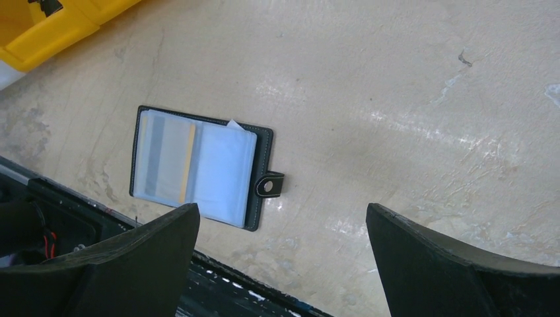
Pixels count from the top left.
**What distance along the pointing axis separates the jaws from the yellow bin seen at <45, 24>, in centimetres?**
21.3cm

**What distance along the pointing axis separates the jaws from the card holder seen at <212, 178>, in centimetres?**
10.3cm

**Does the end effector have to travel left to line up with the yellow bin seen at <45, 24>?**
yes

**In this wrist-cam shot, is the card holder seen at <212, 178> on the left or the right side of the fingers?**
left

